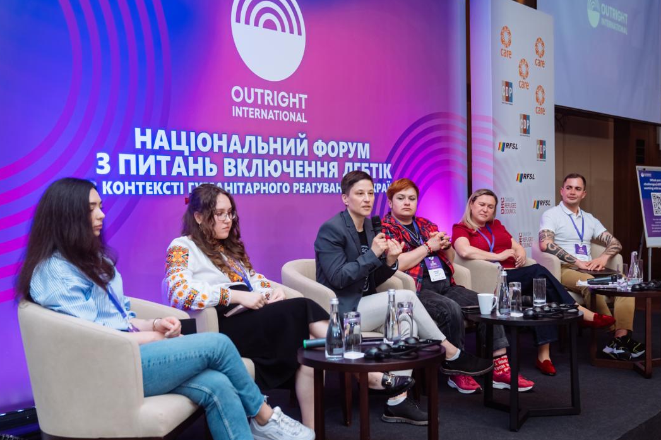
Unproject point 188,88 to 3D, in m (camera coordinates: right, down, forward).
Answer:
(-0.73, -0.68, 3.78)

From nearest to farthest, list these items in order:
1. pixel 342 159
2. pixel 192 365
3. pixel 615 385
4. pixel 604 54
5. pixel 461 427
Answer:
pixel 192 365 < pixel 461 427 < pixel 615 385 < pixel 342 159 < pixel 604 54

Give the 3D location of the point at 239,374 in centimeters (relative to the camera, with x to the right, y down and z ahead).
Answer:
(-31, 52, 242)

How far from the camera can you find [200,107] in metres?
3.83

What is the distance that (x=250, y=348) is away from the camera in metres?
2.97

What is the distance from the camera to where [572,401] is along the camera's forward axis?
326 centimetres

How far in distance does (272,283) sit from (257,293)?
1.08 ft

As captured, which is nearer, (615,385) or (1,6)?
(1,6)

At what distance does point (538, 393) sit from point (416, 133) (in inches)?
90.2

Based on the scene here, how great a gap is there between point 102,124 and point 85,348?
1.54m

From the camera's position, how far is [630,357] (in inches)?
163

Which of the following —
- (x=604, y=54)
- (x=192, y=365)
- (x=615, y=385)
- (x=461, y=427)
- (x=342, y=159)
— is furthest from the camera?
(x=604, y=54)

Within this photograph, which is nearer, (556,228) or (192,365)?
(192,365)

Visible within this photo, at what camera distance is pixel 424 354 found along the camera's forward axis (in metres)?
2.47

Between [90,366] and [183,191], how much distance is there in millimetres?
1668

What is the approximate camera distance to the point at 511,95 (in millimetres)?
5650

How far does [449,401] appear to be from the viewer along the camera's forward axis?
3516 mm

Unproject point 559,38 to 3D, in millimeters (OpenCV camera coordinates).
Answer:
(2055, -1624, 6377)

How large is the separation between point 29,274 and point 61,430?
1.61ft

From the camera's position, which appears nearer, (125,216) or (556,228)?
(125,216)

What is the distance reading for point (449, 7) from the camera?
5.55 m

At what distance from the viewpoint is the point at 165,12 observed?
3.68 m

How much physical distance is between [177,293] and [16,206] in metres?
0.85
